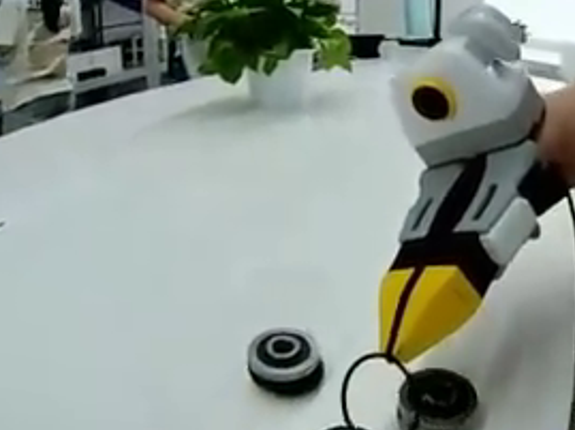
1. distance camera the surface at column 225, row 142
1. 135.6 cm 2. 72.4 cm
2. 72.4 cm
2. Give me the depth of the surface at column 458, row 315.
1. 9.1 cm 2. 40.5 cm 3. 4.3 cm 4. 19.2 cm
4. 19.2 cm
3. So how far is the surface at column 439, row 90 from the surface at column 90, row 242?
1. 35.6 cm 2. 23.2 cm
1. 35.6 cm
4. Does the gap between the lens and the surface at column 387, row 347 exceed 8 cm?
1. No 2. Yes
2. Yes
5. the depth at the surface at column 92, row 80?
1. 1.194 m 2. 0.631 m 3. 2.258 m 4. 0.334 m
3. 2.258 m
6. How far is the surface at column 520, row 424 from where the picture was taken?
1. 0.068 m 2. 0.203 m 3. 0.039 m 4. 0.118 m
2. 0.203 m
